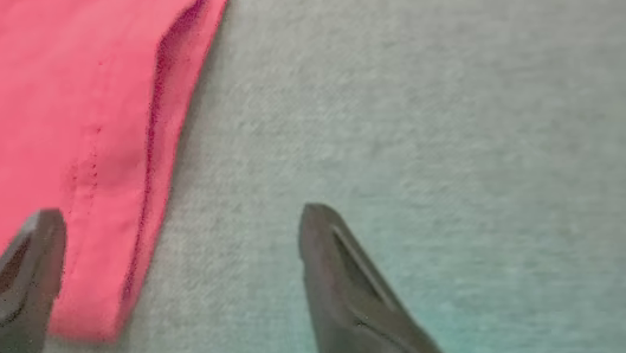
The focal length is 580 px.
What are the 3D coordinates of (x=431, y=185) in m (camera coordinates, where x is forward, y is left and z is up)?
(0.142, -0.026, -0.002)

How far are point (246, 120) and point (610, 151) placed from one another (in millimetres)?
83

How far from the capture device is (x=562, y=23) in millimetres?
176

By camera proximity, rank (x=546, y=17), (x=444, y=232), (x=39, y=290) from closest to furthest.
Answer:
(x=39, y=290) < (x=444, y=232) < (x=546, y=17)

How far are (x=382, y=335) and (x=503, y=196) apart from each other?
69 mm

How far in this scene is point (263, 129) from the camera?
14.7 cm

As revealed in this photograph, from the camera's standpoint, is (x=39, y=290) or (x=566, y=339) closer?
(x=39, y=290)

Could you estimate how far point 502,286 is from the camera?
5.11 inches

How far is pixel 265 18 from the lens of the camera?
0.562ft

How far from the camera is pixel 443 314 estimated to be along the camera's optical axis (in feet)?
0.411

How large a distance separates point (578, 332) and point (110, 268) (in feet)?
0.305

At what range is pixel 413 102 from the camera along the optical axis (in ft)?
0.510

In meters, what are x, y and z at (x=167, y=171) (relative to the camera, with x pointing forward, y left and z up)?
(0.134, 0.034, 0.001)

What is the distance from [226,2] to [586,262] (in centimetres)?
11.4

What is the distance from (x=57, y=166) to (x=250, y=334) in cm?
6.1

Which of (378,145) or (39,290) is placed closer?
(39,290)

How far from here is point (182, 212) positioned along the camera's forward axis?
0.133m

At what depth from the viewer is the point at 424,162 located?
145 mm

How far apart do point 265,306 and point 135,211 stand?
0.117ft

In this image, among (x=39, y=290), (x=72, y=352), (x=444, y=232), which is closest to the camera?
(x=39, y=290)

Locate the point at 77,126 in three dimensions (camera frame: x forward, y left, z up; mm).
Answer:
(137, 58, 13)

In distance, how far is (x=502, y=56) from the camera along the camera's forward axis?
0.547 feet

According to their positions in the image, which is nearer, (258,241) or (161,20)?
(258,241)
